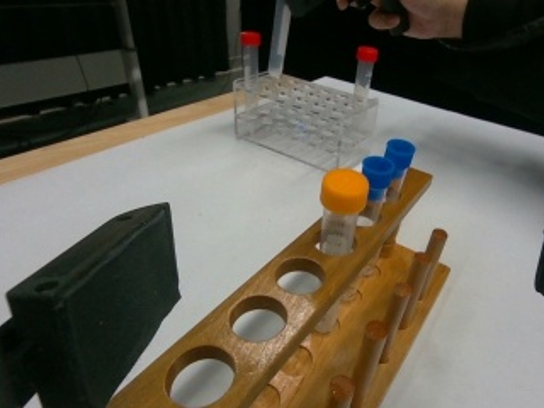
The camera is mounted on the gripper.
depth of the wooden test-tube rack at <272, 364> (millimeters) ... 132
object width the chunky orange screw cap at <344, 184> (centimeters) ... 1.9
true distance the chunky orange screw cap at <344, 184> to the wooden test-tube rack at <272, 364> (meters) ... 0.077
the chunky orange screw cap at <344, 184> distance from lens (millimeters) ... 159
